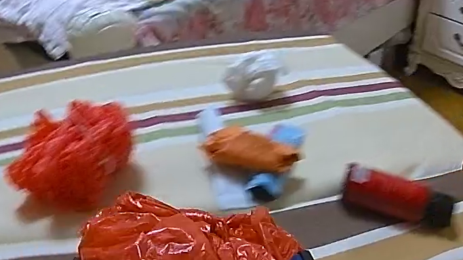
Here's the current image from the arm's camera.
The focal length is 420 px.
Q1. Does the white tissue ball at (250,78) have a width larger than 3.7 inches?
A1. no

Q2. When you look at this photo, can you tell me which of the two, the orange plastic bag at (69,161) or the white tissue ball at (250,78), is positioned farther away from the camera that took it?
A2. the white tissue ball

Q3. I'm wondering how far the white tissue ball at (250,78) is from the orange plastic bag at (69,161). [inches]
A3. 6.4 inches

